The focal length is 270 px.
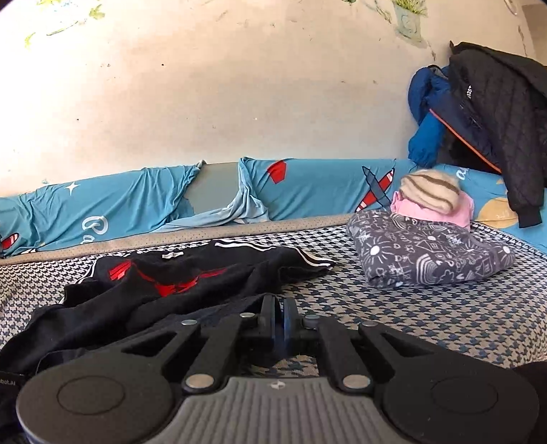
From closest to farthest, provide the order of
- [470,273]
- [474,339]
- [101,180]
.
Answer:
[474,339] → [470,273] → [101,180]

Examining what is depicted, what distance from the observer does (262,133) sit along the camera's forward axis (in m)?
0.727

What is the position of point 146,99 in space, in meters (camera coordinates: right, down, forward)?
(-0.344, -0.339, 0.615)

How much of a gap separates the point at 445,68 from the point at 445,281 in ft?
2.643

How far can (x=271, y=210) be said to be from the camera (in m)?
0.662

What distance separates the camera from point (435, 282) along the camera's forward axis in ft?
1.112

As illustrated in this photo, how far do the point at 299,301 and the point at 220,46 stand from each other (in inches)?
27.32

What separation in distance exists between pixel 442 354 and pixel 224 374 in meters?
0.061

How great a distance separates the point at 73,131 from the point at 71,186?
171 mm

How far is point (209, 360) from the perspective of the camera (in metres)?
0.064

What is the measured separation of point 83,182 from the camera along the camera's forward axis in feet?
1.824

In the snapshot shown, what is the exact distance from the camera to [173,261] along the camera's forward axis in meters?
0.456

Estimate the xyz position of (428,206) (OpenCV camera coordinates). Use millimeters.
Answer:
(400, -46, 609)

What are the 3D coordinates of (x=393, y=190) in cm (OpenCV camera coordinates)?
(36.9, -10.3, 76.1)

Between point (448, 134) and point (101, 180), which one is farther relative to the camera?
point (448, 134)

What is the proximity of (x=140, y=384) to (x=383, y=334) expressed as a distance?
74mm

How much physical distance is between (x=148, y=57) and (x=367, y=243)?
72.6cm

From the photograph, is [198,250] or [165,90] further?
[165,90]

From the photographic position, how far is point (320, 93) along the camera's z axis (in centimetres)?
74.3

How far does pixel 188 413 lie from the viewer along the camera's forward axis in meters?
0.043

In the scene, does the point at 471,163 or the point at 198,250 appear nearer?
the point at 198,250

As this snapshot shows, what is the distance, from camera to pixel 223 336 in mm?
78

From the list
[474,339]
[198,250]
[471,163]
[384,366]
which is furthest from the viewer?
[471,163]
